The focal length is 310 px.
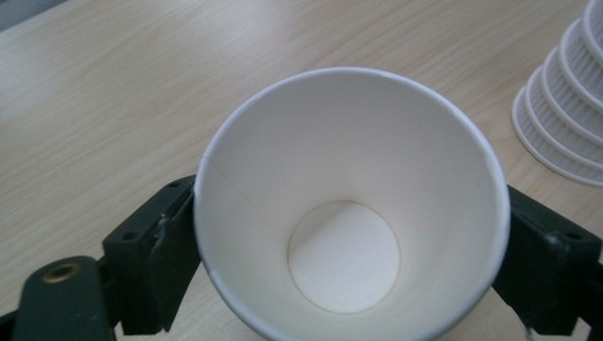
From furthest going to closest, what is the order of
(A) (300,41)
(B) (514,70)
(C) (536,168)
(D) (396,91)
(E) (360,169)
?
(A) (300,41) > (B) (514,70) > (C) (536,168) > (E) (360,169) > (D) (396,91)

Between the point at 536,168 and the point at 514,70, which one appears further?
the point at 514,70

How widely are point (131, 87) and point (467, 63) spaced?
244 mm

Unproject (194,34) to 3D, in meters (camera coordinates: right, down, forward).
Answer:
(-0.089, -0.112, 0.253)

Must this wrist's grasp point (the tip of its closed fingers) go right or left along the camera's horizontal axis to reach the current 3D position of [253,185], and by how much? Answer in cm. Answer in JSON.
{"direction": "left", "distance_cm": 2.5}

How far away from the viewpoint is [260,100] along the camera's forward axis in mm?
89

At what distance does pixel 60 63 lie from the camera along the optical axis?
255mm

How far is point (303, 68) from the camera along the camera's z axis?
22.4 centimetres

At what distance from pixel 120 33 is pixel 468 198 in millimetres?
299

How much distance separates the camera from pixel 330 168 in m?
0.121

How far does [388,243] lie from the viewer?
0.132 m

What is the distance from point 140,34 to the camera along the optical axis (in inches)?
10.23

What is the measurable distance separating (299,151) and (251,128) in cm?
2.2

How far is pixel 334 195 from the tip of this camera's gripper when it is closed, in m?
0.029

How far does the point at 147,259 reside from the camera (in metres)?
0.062

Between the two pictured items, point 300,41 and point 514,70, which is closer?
point 514,70

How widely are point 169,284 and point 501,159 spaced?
18.2cm

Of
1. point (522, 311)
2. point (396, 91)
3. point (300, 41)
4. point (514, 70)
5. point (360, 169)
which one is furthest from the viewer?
point (300, 41)

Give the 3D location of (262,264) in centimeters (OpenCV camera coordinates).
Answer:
(-1.3, 3.1, 10.1)

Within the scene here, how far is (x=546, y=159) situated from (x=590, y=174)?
0.063ft

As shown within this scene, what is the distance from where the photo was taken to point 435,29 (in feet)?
0.744

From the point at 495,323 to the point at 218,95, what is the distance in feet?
0.690

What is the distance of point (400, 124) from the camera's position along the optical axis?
94 millimetres

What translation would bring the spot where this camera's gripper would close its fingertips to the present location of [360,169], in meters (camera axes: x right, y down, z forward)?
(0.013, -0.008, 0.007)

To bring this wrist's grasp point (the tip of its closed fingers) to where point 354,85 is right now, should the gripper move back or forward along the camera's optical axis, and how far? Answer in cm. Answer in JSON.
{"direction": "back", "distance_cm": 2.2}

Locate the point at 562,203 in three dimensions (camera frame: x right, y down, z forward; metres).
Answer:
(0.137, 0.017, 0.161)
